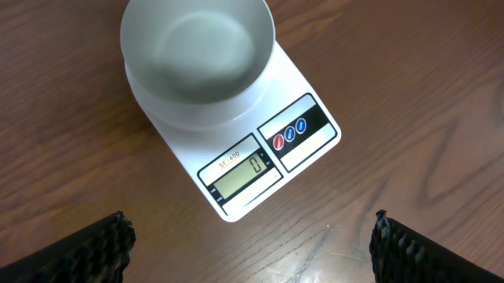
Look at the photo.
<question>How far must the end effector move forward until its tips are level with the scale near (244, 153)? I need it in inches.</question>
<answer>approx. 5.9 inches</answer>
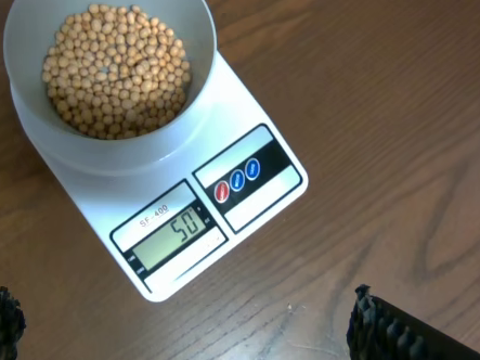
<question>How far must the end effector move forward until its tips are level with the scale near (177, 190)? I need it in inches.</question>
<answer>approx. 6.1 inches</answer>
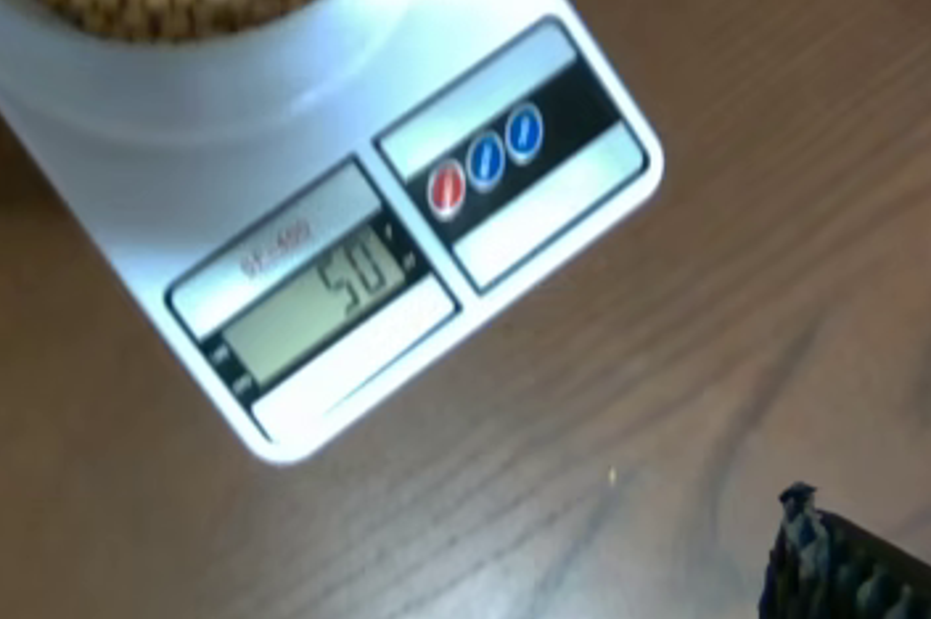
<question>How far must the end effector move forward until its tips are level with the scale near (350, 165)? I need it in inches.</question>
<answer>approx. 6.3 inches</answer>
